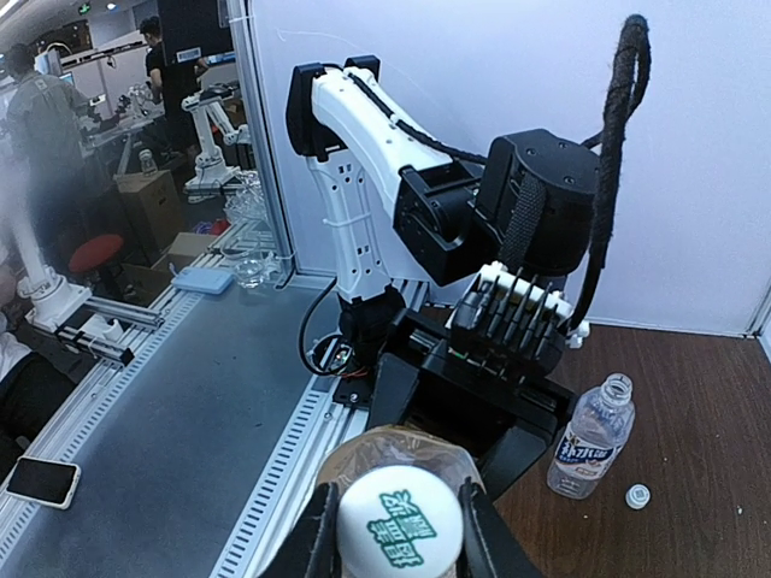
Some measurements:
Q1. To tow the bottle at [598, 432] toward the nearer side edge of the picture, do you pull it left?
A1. No

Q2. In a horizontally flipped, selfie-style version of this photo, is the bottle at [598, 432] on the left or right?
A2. Left

